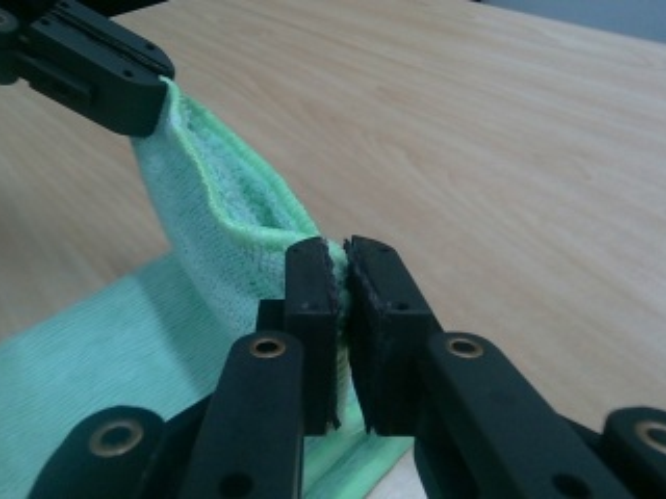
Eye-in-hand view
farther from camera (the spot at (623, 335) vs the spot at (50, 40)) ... The spot at (623, 335)
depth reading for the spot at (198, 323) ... 7 in
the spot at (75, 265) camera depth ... 8 in
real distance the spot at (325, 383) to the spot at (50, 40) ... 5 in
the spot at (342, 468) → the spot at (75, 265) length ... 6 in
